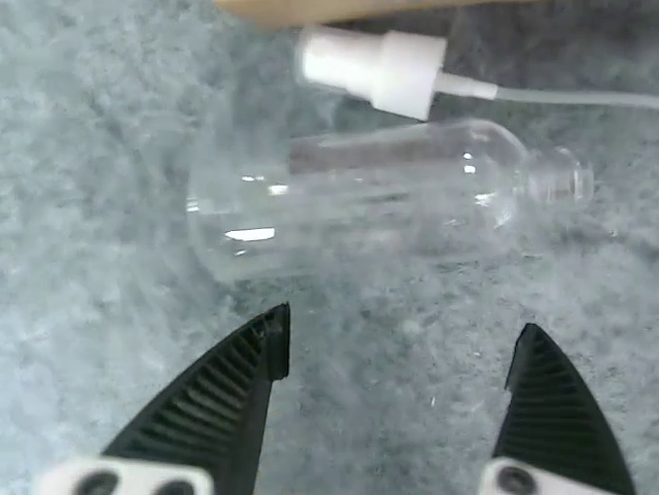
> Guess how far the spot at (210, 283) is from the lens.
18.6 centimeters
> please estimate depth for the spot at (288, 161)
16.7 centimeters
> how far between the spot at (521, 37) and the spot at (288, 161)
8.5 centimeters
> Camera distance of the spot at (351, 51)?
13.9 centimeters
